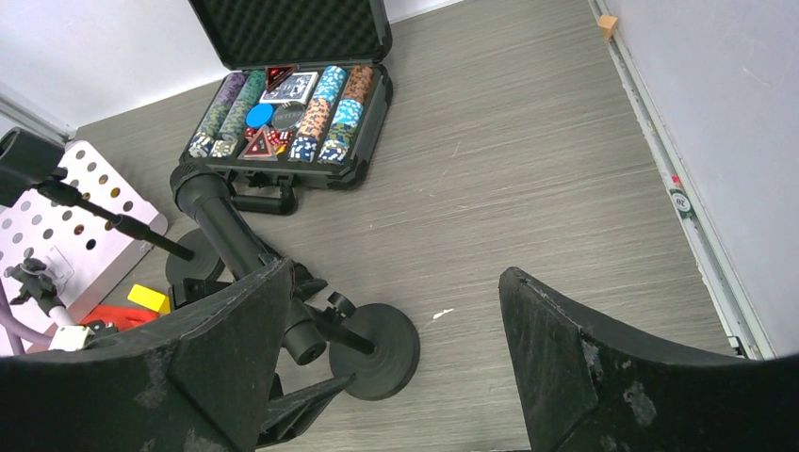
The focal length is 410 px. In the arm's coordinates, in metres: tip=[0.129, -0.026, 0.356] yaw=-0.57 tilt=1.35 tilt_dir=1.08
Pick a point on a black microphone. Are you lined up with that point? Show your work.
Black microphone: at (201, 188)
Where the gripper would land if lowered vertically: (500, 376)
Gap right in the image ≈ -0.223 m
Gap up in the image ≈ 0.140 m
Image right, in the arm's axes = (cos(yaw), sin(yaw)) = (cos(-0.57), sin(-0.57)) = (0.842, -0.540)
Image up, in the arm's axes = (-sin(yaw), cos(yaw)) = (0.540, 0.842)
Move = gap right × image right + gap up × image up = -0.223 × (0.842, -0.540) + 0.140 × (0.540, 0.842) = (-0.112, 0.238) m
New position = tip + move = (0.129, -0.026) + (-0.112, 0.238) = (0.017, 0.212) m
Length of the move = √((-0.112)² + 0.238²) = 0.263 m
Lined up (within 0.02 m)? 0.263 ≥ 0.02, so no
